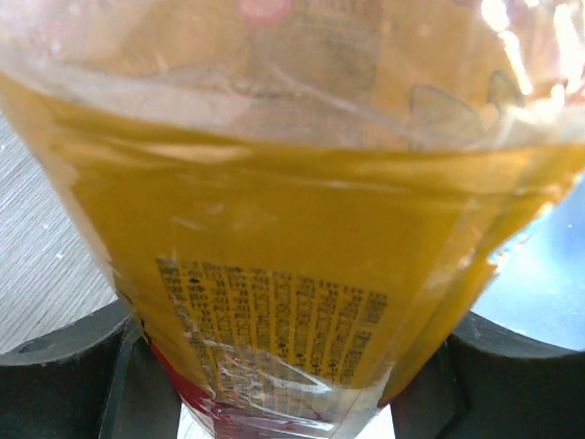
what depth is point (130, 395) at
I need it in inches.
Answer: 3.4 in
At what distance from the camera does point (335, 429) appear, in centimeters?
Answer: 10.9 cm
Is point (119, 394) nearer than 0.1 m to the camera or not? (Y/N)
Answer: Y
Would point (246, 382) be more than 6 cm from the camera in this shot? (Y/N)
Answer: Y
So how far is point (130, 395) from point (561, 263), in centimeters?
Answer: 57.0 cm
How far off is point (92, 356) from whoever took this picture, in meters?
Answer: 0.071 m
